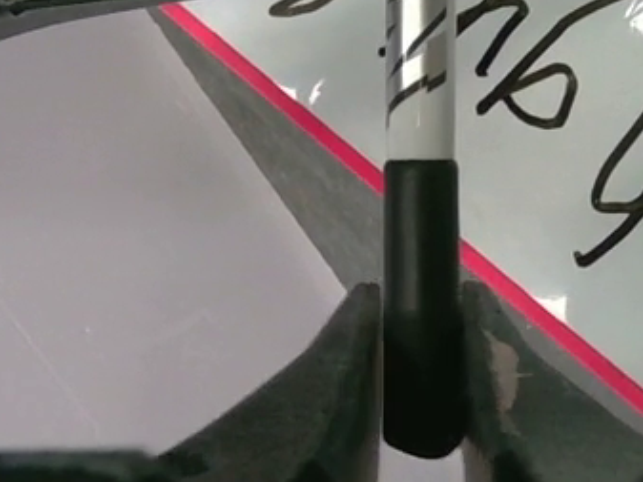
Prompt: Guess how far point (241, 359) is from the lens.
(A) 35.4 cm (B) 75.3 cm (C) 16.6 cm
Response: (B) 75.3 cm

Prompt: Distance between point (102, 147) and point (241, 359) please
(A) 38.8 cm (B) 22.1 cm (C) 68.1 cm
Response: (B) 22.1 cm

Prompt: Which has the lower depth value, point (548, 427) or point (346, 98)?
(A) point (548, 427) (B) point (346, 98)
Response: (A) point (548, 427)

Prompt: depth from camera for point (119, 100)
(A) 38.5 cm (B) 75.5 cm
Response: (B) 75.5 cm

